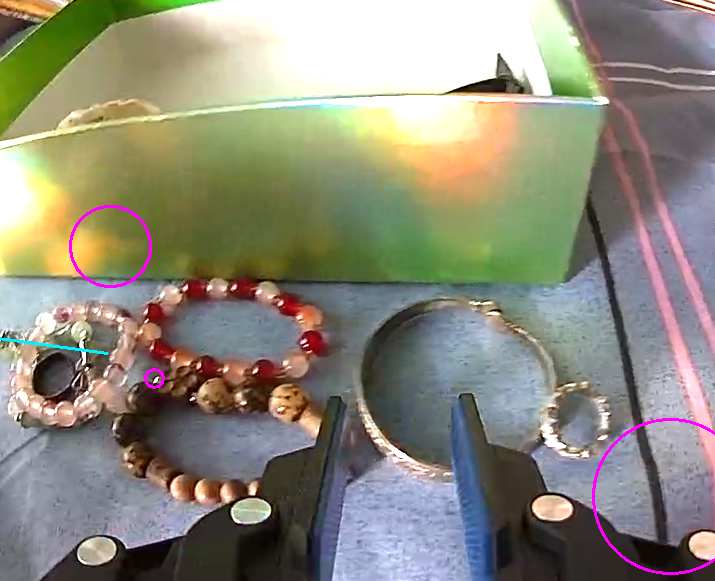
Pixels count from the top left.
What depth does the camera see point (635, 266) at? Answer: 0.17 meters.
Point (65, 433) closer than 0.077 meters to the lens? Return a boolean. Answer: False
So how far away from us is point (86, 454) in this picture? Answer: 0.15 meters.
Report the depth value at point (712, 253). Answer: 0.17 meters.
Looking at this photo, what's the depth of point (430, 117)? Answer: 0.12 meters.
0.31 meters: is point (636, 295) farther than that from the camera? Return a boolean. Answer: False
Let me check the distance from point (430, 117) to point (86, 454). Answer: 0.15 meters.
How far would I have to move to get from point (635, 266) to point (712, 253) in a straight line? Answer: 0.04 meters.
